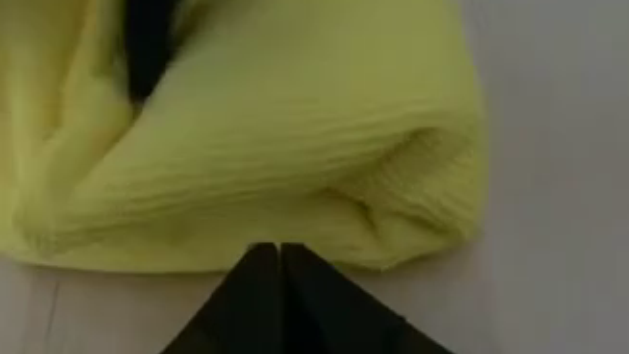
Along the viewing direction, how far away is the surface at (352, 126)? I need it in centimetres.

9.7 centimetres

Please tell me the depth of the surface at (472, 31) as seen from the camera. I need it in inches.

6.0 inches

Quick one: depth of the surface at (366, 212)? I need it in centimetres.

11.6 centimetres

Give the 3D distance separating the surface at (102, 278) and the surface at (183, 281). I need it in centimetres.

1.8 centimetres

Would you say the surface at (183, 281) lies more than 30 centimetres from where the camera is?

nope

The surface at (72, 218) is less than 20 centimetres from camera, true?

yep

